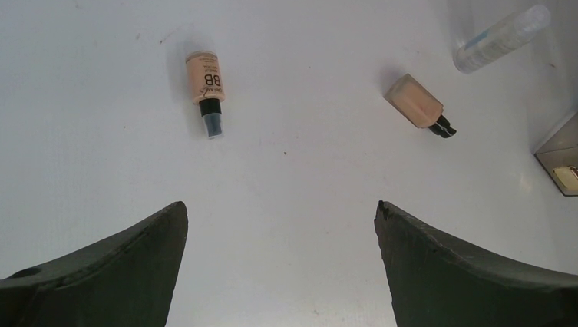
Let me know the depth of the point at (152,190).
Answer: Approx. 36.3 cm.
Let me know the depth of the point at (189,176).
Answer: Approx. 37.5 cm.
Let me know the depth of the point at (94,162).
Answer: Approx. 35.4 cm.
Let me know the depth of the point at (254,318).
Answer: Approx. 36.8 cm.
